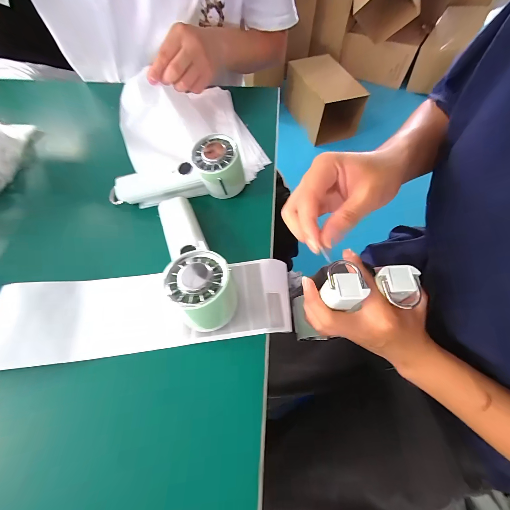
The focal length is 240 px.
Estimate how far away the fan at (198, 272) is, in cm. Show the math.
Edge pixels: (158, 206), (230, 321)
Physical size ≈ 15.2 cm
Size in the image = √((230 − 158)² + (321 − 206)²) = 136 px
Depth = focal length × physical size ÷ size in the image = 240 × 15.2 ÷ 136 = 26.8 cm
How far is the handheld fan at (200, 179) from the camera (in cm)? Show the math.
Edge pixels: (110, 192), (245, 179)
Physical size ≈ 19.3 cm
Size in the image = √((245 − 110)² + (192 − 179)²) = 136 px
Depth = focal length × physical size ÷ size in the image = 240 × 19.3 ÷ 136 = 34.1 cm
